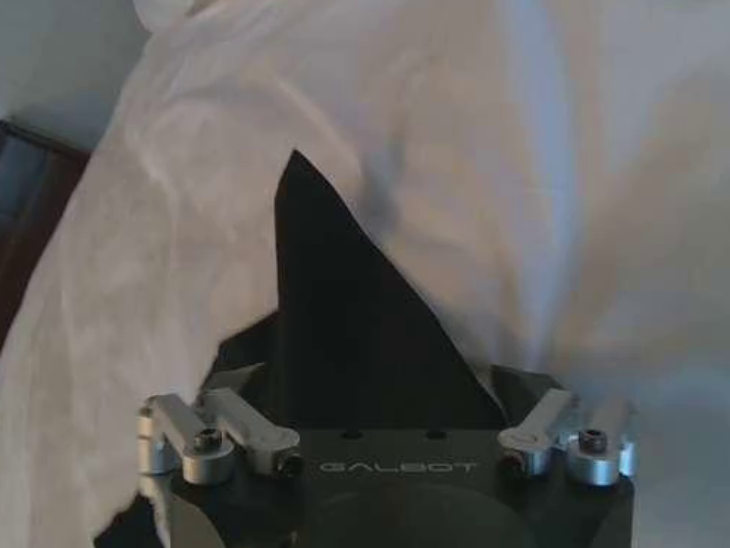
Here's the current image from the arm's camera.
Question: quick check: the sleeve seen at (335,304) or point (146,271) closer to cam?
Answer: sleeve seen at (335,304)

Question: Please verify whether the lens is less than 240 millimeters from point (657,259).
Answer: yes

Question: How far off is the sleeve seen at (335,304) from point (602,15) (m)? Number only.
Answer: 0.16

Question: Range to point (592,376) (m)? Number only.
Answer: 0.17

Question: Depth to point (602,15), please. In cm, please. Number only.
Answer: 21

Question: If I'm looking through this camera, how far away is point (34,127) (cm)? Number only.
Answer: 294

